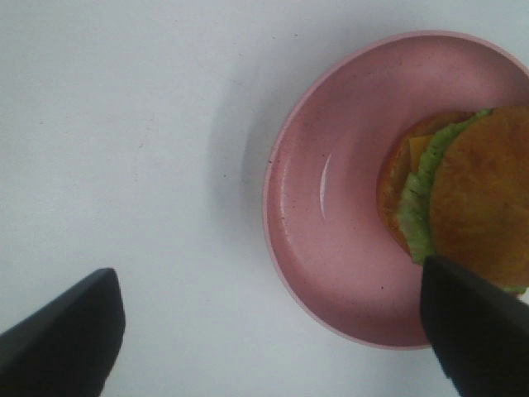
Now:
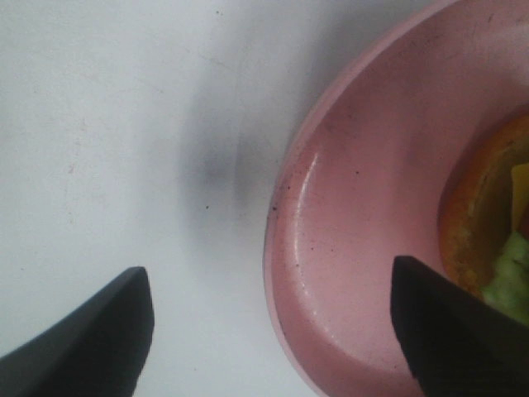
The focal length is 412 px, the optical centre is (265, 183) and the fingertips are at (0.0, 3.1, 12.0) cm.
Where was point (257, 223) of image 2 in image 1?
[257, 188]
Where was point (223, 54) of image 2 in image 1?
[242, 78]
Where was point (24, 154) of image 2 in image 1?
[113, 133]
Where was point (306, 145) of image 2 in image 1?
[288, 132]
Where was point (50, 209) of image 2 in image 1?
[124, 171]
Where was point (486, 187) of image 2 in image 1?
[400, 159]
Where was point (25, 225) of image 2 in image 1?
[107, 181]
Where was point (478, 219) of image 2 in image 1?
[397, 179]
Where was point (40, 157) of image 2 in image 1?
[123, 136]
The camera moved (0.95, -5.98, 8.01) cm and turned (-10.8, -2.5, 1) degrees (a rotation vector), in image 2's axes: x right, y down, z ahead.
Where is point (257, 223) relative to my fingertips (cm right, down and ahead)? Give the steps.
Same point in image 1: (257, 188)
Lens distortion: small
With the camera's turn undone = (257, 188) rotated by (10.8, 2.5, -1) degrees = (274, 110)
Parallax in y = 110 − 223 = -113 px
Pixels from centre = 110 − 183 = -73 px
Depth = (focal length × move down − pixels from centre × move ahead) ÷ parallax = (412 × (-5.98) − (-73) × 8.01) ÷ (-113) = (-2463.76 − (-584.73)) ÷ (-113) = -1879.03 ÷ (-113) = 16.6 cm
Right of the camera = (x − centre x) × depth ÷ focal length = (257 − 265) × 16.6 ÷ 412 = -0.3 cm
Down from the camera = (y − centre y) × depth ÷ focal length = (223 − 183) × 16.6 ÷ 412 = 1.6 cm
Offset = (right, down, depth) − fingertips = (-0.3, 1.6, 16.6) − (0.0, 3.1, 12.0) = (-0.3, -1.5, 4.6) cm
Is that point where the fingertips would close? no
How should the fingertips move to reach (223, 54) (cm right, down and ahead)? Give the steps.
Same point in image 1: (242, 78)
Lens distortion: small
With the camera's turn undone = (242, 78) rotated by (10.8, 2.5, -1) degrees = (256, -9)
Parallax in y = -9 − 54 = -63 px
Pixels from centre = -9 − 183 = -192 px
Depth = (focal length × move down − pixels from centre × move ahead) ÷ parallax = (412 × (-5.98) − (-192) × 8.01) ÷ (-63) = (-2463.76 − (-1537.92)) ÷ (-63) = -925.84 ÷ (-63) = 14.7 cm
Right of the camera = (x − centre x) × depth ÷ focal length = (223 − 265) × 14.7 ÷ 412 = -1.5 cm
Down from the camera = (y − centre y) × depth ÷ focal length = (54 − 183) × 14.7 ÷ 412 = -4.6 cm
Offset = (right, down, depth) − fingertips = (-1.5, -4.6, 14.7) − (0.0, 3.1, 12.0) = (-1.5, -7.7, 2.7) cm
Is that point where the fingertips would close? no
